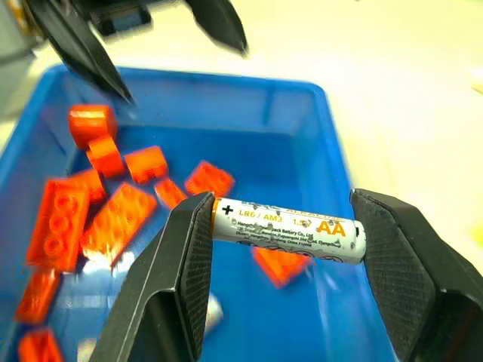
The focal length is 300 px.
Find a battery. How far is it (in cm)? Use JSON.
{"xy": [321, 237], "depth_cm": 9.0}
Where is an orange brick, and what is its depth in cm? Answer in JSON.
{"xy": [124, 214], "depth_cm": 23.3}
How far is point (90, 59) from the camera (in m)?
0.139
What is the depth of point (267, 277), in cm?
22.8
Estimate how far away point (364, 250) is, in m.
0.090
